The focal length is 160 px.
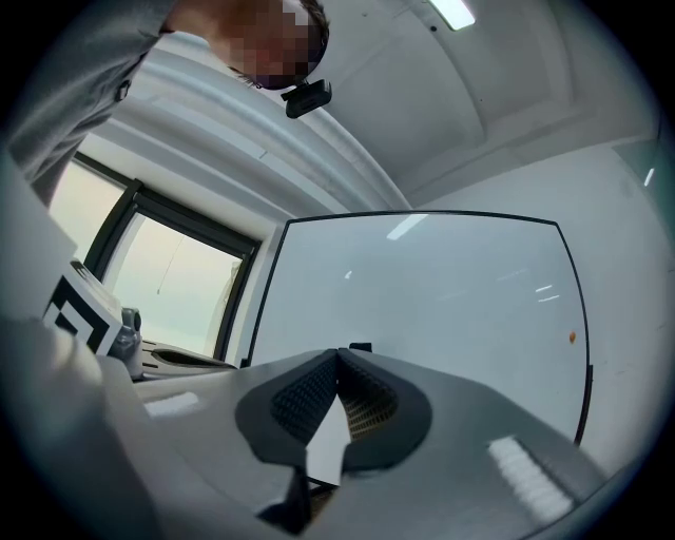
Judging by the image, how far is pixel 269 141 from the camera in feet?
1.894

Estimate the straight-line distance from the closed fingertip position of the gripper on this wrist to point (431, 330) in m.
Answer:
0.377

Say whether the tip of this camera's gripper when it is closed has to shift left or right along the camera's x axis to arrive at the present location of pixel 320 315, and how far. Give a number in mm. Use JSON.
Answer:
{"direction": "left", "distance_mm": 52}

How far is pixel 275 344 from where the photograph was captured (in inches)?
17.66

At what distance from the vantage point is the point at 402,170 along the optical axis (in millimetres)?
1750

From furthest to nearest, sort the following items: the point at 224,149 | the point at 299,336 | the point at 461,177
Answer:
the point at 461,177 → the point at 224,149 → the point at 299,336

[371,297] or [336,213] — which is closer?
[371,297]

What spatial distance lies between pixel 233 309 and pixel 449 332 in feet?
3.299

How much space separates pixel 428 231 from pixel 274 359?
25.22 inches

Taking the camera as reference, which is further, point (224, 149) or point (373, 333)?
point (224, 149)

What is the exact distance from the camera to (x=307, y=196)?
90.2cm

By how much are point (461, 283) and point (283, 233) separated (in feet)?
2.174

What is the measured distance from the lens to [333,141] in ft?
1.900

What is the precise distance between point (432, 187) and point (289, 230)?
1623 millimetres

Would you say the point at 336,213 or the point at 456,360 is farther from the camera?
the point at 336,213

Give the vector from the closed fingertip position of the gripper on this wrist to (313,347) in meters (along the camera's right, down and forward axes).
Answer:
(-0.068, 0.173, 0.314)

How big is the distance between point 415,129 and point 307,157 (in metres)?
1.475

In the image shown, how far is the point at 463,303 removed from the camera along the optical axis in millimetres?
372

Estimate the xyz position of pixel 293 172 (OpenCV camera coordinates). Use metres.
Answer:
(-0.245, -0.506, 0.750)

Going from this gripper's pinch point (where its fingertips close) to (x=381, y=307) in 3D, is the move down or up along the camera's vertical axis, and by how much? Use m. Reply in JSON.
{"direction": "down", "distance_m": 0.056}

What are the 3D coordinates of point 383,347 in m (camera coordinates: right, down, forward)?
(0.112, 0.206, 0.380)

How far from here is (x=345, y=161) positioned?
27.65 inches

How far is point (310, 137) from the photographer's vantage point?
0.601 m

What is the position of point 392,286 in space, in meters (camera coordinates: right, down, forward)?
(0.151, 0.053, 0.442)

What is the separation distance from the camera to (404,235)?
1.640 ft

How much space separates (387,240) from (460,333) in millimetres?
348

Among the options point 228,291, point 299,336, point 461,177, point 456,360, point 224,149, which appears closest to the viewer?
point 456,360
